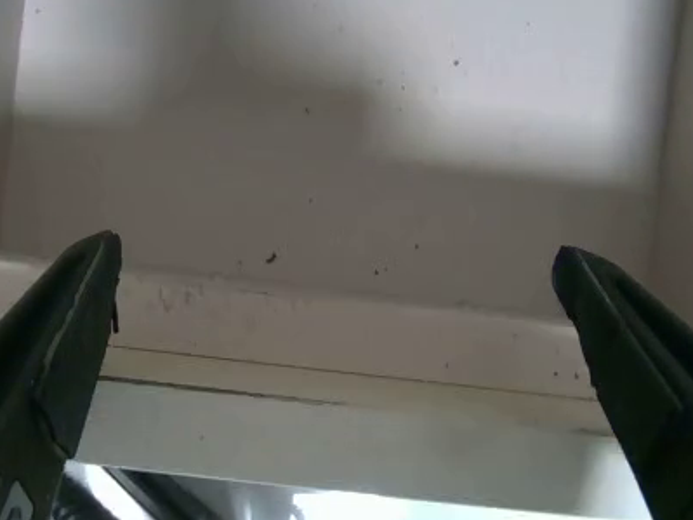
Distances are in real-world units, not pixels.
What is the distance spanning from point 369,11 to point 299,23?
0.039 metres

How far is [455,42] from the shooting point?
320 millimetres

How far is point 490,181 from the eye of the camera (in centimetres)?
30.5

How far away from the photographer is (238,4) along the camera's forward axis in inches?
12.09

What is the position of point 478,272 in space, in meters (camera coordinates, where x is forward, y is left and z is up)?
(0.302, -0.068, -0.007)

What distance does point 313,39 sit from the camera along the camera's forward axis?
30.9 cm

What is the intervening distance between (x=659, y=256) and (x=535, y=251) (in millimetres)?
57

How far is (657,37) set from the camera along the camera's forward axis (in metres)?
0.324

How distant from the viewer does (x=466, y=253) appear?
0.298 metres

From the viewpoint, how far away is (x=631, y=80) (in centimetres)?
32.2

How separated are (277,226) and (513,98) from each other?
15.5cm

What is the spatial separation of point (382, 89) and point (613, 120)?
0.125 m

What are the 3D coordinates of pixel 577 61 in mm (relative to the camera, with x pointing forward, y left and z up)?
(324, -125, 108)

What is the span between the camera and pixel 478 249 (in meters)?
0.303

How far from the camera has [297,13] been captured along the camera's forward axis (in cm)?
31.0

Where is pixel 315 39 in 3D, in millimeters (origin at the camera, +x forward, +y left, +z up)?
(309, 17, 118)

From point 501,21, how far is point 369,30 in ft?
0.238
